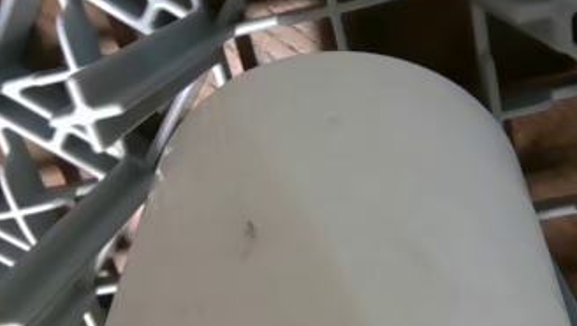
<question>Can you tell if the point at (69, 55) is closer to the camera than the point at (535, 11)?
A. No
B. Yes</question>
<answer>A</answer>
<question>Which sits further from the lens, the point at (30, 192) or the point at (321, 97)?
A. the point at (321, 97)
B. the point at (30, 192)</question>
<answer>B</answer>
<question>Depth to the point at (518, 289), please.
A. 5.6 inches
B. 2.9 inches
C. 1.5 inches
D. 10.7 inches</question>
<answer>B</answer>
<question>How far does the point at (532, 284) lie from the point of view of this shot?
A. 3.0 inches
B. 2.0 inches
C. 4.6 inches</question>
<answer>A</answer>
